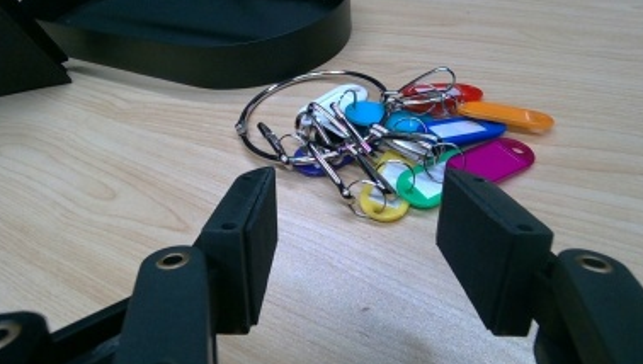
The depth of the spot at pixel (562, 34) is twenty-five centimetres.
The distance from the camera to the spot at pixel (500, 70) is twenty-three centimetres.
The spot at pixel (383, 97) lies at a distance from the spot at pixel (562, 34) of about sixteen centimetres.
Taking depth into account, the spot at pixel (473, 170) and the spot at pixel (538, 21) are eighteen centimetres apart.
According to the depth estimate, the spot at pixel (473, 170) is sixteen centimetres from the camera.
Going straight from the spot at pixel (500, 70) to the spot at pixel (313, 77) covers twelve centimetres.
